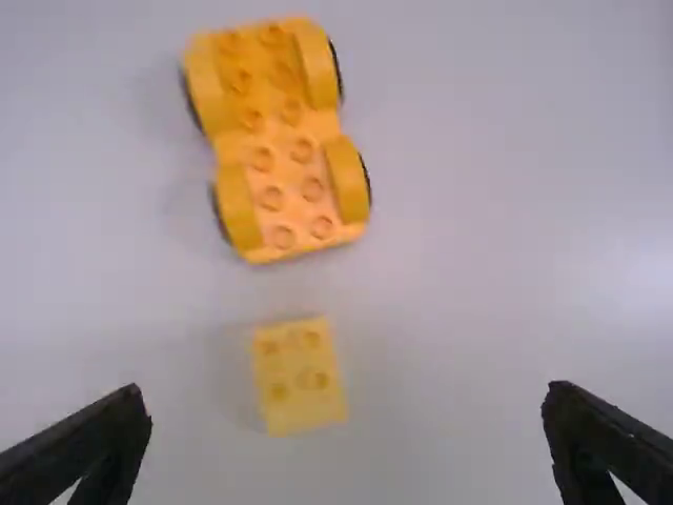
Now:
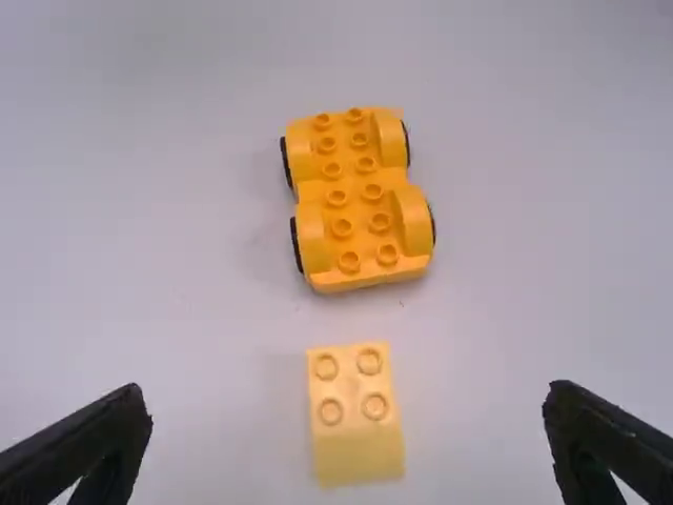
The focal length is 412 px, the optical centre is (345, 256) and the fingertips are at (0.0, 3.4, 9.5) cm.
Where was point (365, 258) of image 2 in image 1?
[299, 231]
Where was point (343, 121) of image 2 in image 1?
[258, 44]
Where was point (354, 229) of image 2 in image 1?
[285, 197]
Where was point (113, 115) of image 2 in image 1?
out of view
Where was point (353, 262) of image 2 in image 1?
[287, 237]
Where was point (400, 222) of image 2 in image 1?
[334, 188]
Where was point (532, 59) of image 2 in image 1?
out of view
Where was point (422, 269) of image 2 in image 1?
[358, 237]
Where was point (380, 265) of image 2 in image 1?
[315, 238]
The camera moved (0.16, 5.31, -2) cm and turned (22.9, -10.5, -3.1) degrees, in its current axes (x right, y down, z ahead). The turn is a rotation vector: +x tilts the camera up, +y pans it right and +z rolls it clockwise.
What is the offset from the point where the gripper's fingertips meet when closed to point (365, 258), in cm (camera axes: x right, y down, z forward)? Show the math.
In image 1: (299, 231)
Lens distortion: small
Without the rotation = (299, 231) rotated by (-22.9, 10.5, 3.1) degrees = (372, 401)
Disparity in y = 401 - 258 = 143 px
Pixels from centre = 401 - 256 = 145 px
Depth = (focal length * move down - pixels from centre * move ahead) / disparity = (412 * 5.31 - 145 * (-2)) / 143 = (2187.72 - (-290)) / 143 = 2477.72 / 143 = 17.3 cm
Right of the camera = (x - centre x) * depth / focal length = (365 - 345) * 17.3 / 412 = 0.8 cm
Down from the camera = (y - centre y) * depth / focal length = (258 - 256) * 17.3 / 412 = 0.1 cm
From the fingertips = (right, down, depth) - fingertips = (0.8, 0.1, 17.3) - (0.0, 3.4, 9.5) = (0.8, -3.3, 7.8) cm
If I closed now, would that point be between the fingertips? no
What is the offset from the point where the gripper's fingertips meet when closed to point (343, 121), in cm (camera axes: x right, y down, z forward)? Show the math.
In image 1: (258, 44)
Lens distortion: small
Without the rotation = (258, 44) rotated by (-22.9, 10.5, 3.1) degrees = (347, 225)
Disparity in y = 225 - 121 = 104 px
Pixels from centre = 225 - 256 = -31 px
Depth = (focal length * move down - pixels from centre * move ahead) / disparity = (412 * 5.31 - (-31) * (-2)) / 104 = (2187.72 - 62) / 104 = 2125.72 / 104 = 20.4 cm
Right of the camera = (x - centre x) * depth / focal length = (343 - 345) * 20.4 / 412 = -0.1 cm
Down from the camera = (y - centre y) * depth / focal length = (121 - 256) * 20.4 / 412 = -6.7 cm
From the fingertips = (right, down, depth) - fingertips = (-0.1, -6.7, 20.4) - (0.0, 3.4, 9.5) = (-0.1, -10.1, 10.9) cm
If I closed now, would that point be between the fingertips? no
